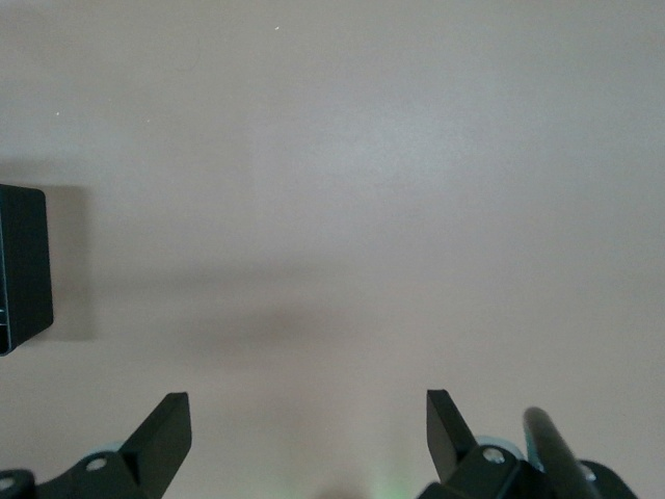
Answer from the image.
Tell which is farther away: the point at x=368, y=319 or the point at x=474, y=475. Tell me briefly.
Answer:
Looks like the point at x=368, y=319.
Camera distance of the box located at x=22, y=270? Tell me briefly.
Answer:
It's 558 mm away.
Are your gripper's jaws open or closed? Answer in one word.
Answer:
Open
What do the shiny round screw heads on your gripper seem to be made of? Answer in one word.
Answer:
Metal
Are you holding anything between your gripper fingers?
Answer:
No, there is nothing between your gripper fingers.
